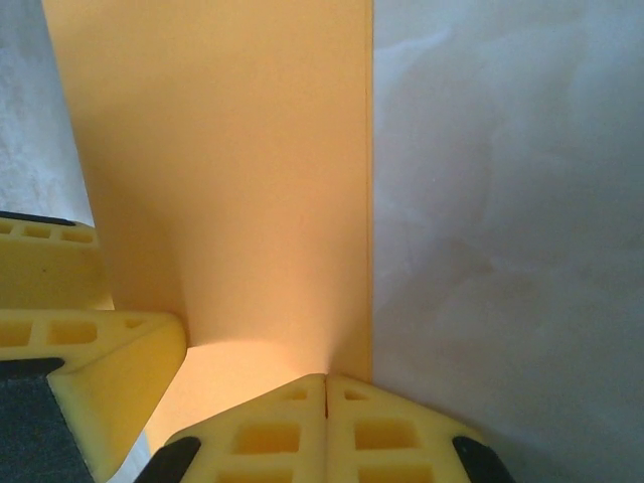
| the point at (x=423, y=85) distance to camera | 6 cm |
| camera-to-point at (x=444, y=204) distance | 6 cm |
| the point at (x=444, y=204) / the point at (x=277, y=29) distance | 5 cm |
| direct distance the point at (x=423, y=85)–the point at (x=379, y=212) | 2 cm |
